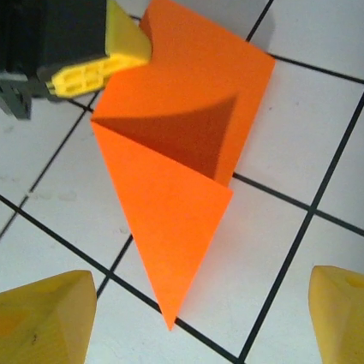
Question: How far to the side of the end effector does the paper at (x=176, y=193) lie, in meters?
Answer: left 0.012 meters

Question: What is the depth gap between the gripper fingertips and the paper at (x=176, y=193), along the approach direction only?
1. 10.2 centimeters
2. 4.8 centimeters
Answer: 1

